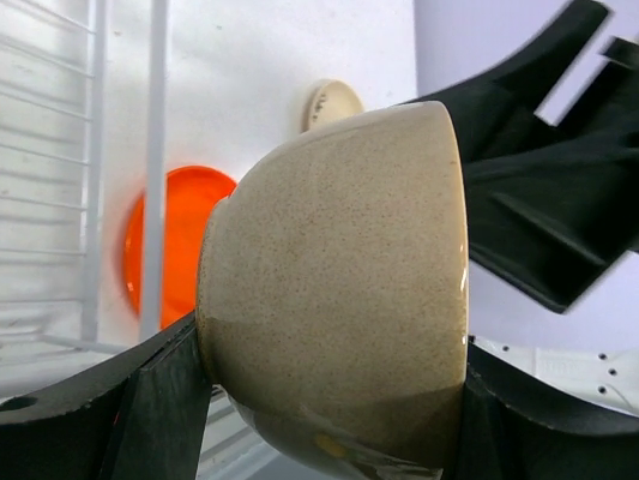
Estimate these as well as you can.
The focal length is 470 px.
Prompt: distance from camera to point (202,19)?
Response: 16.4 inches

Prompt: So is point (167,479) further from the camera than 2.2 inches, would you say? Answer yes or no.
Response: Yes

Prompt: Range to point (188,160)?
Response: 15.7 inches

